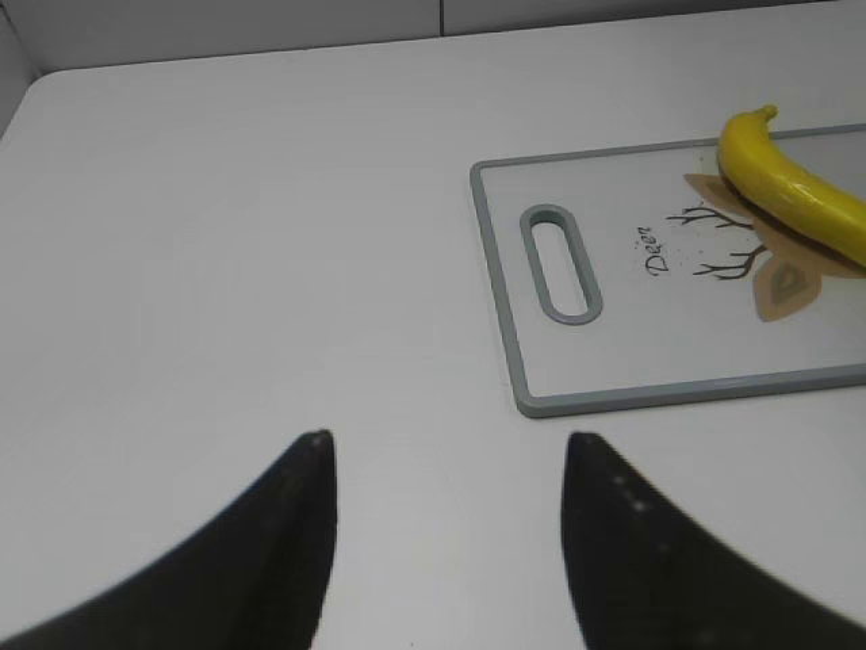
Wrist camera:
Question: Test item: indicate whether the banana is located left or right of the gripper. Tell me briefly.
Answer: Right, I think.

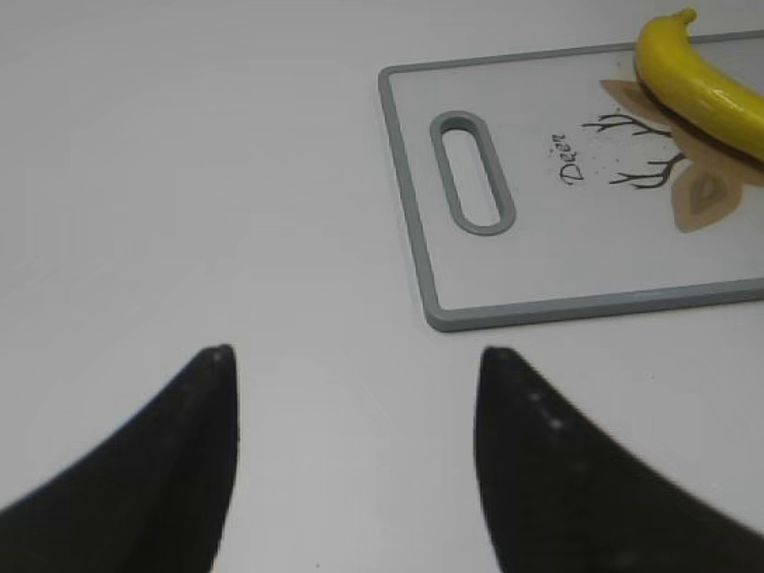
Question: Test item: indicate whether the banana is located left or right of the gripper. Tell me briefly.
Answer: Right, I think.

